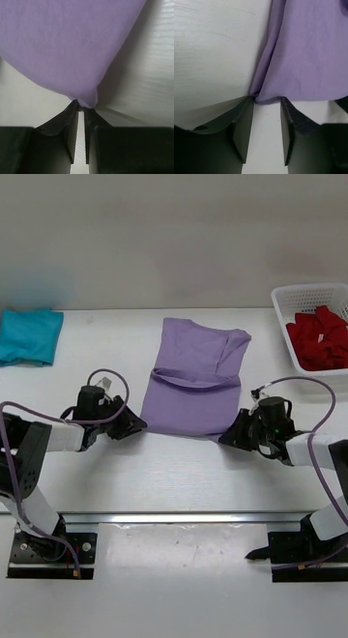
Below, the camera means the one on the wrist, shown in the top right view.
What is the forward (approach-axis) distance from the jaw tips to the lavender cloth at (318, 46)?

7.3 centimeters along the approach axis.

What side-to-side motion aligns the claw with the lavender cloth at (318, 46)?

Roughly 6.2 centimeters to the right.

